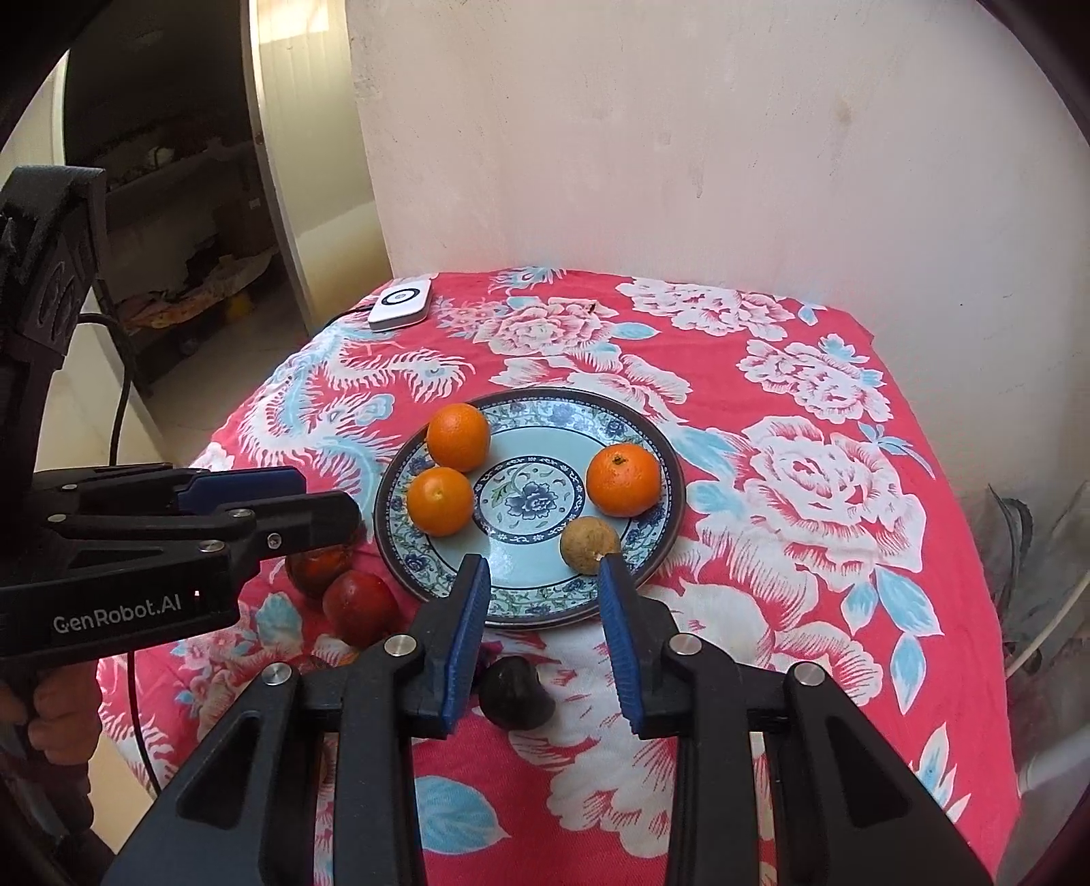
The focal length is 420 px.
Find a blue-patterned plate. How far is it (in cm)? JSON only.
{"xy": [546, 432], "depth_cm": 23.9}
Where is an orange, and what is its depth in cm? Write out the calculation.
Location: (622, 475)
Edges: (586, 480), (660, 480)
Size in the image = 660 - 586 = 74 px
True size: about 3.3 cm
Depth = focal length * true size / size in the image = 420 * 3.3 / 74 = 18.7 cm
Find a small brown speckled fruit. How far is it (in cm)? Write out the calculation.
Location: (588, 540)
Edges: (566, 563), (609, 524)
Size in the image = sqrt((609 - 566)^2 + (563 - 524)^2) = 58 px
True size: about 2.3 cm
Depth = focal length * true size / size in the image = 420 * 2.3 / 58 = 16.7 cm
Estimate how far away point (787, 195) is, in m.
0.30
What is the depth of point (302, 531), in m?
0.12
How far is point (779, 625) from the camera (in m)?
0.14
